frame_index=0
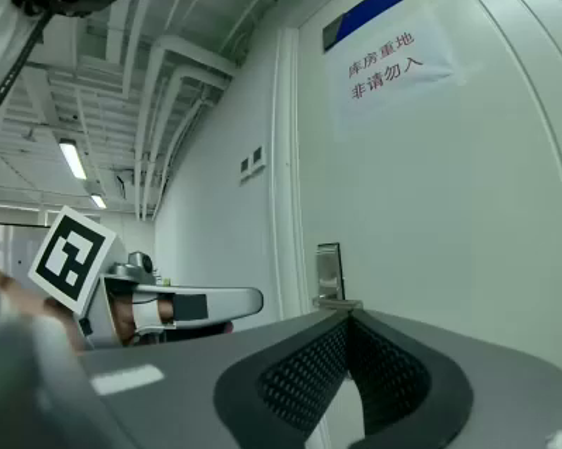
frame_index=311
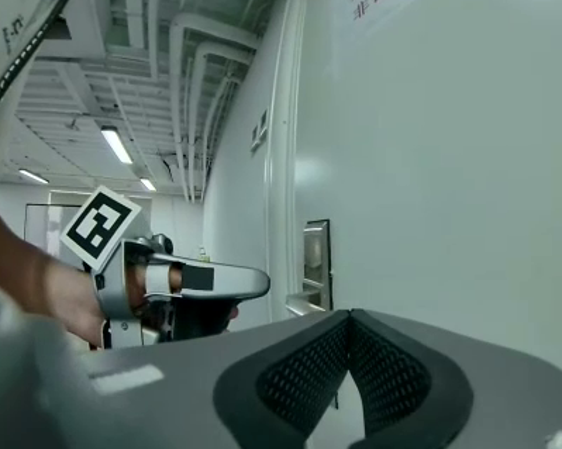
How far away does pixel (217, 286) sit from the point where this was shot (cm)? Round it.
18 centimeters

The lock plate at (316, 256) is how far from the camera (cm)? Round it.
35 centimeters

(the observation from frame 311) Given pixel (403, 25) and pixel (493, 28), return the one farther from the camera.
pixel (403, 25)

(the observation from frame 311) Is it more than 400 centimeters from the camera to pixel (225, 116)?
nope

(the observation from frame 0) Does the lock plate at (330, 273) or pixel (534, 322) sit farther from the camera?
the lock plate at (330, 273)

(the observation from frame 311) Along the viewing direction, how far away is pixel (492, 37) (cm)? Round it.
8 centimeters

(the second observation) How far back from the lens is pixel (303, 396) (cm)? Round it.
7 centimeters

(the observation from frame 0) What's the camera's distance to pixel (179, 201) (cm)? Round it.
221 centimeters

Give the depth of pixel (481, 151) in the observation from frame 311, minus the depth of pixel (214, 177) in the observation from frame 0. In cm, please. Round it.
-114 centimeters

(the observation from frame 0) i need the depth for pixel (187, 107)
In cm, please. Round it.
178 centimeters

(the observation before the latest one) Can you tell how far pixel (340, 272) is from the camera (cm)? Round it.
46 centimeters

